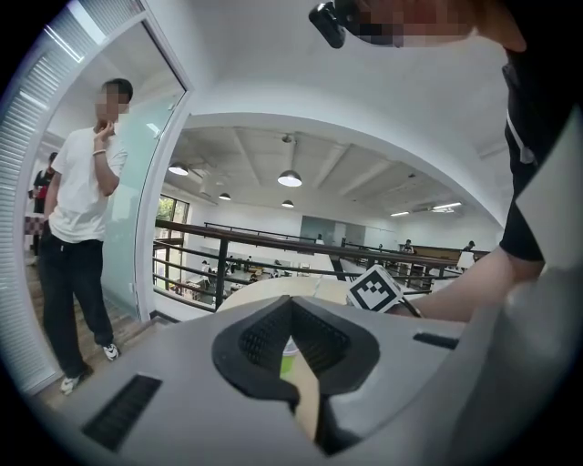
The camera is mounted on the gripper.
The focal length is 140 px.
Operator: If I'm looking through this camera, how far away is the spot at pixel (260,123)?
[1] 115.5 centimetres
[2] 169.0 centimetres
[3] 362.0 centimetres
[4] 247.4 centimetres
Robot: [1] 115.5 centimetres
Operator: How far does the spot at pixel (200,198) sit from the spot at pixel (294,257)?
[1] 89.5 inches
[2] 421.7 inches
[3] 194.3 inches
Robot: [3] 194.3 inches
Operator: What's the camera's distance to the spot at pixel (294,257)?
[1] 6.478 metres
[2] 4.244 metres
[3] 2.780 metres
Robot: [1] 6.478 metres
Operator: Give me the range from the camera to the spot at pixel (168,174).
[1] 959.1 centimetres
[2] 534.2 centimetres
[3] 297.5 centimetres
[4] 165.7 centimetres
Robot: [3] 297.5 centimetres
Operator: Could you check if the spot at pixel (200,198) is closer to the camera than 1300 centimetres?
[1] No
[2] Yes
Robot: [2] Yes
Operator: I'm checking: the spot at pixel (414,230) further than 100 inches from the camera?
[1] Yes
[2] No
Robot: [1] Yes
